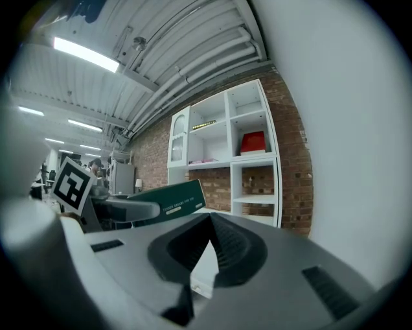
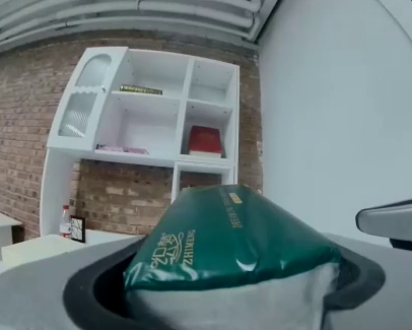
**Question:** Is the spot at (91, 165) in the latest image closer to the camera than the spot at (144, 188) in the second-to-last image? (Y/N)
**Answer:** Y

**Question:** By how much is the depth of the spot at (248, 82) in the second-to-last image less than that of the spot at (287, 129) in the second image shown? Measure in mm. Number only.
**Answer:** 226

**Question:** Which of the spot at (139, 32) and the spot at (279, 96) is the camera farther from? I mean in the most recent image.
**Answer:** spot at (139, 32)

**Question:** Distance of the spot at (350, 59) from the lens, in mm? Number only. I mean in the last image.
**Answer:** 407

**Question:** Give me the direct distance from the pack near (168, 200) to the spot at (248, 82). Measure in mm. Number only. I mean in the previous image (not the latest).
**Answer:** 967

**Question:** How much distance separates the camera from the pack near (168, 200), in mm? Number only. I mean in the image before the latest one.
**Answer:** 170

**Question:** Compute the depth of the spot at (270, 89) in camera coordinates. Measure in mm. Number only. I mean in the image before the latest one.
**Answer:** 781

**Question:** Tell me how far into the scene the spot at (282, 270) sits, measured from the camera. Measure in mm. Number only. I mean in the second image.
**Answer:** 60

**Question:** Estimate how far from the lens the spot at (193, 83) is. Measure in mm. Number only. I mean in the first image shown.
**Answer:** 1264

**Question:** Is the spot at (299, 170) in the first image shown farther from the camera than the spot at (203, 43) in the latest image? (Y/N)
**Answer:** N

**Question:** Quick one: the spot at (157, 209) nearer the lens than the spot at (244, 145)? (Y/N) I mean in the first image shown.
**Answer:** Y

